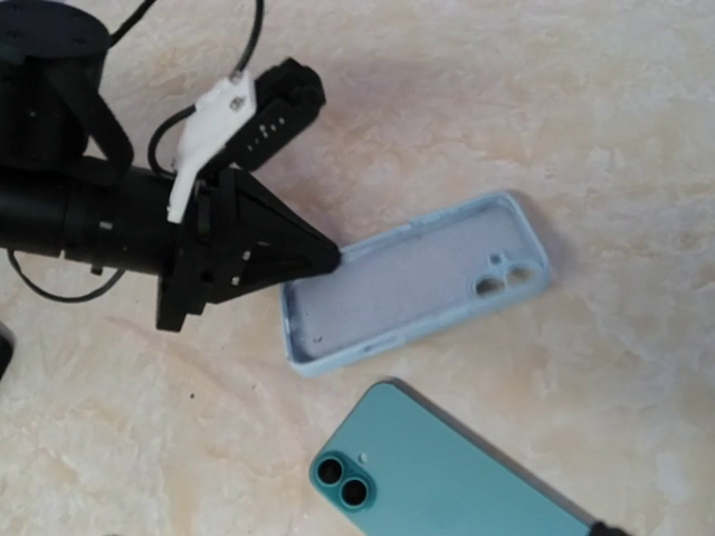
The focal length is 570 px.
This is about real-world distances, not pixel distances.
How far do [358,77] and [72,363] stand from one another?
307mm

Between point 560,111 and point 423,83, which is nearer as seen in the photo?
point 560,111

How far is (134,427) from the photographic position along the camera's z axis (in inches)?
14.08

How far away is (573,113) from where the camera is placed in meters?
0.34

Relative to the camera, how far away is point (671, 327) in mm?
271

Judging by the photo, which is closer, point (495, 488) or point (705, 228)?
point (495, 488)

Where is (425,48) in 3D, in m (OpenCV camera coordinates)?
(0.055, -0.166, 0.413)

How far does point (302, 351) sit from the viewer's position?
33.1cm

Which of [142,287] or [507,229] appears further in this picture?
[142,287]

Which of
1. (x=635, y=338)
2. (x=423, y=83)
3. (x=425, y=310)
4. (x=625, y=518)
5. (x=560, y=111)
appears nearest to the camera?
(x=625, y=518)

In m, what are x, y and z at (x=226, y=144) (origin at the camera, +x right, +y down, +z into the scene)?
(-0.058, -0.057, 0.258)

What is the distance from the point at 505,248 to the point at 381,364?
97 millimetres

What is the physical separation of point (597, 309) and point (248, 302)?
0.21 metres

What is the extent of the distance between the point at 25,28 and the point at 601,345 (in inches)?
12.15

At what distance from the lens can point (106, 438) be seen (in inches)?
14.23

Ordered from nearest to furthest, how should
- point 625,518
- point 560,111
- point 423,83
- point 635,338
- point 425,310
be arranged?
point 625,518, point 635,338, point 425,310, point 560,111, point 423,83

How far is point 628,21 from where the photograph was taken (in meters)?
0.36

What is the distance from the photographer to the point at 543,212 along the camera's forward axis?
1.063 feet

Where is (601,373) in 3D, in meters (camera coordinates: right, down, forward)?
(0.128, 0.054, 0.275)

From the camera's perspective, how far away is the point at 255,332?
35.7cm

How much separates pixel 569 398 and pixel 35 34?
0.30 meters

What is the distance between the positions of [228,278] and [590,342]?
19.5cm

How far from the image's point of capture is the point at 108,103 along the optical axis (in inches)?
20.85
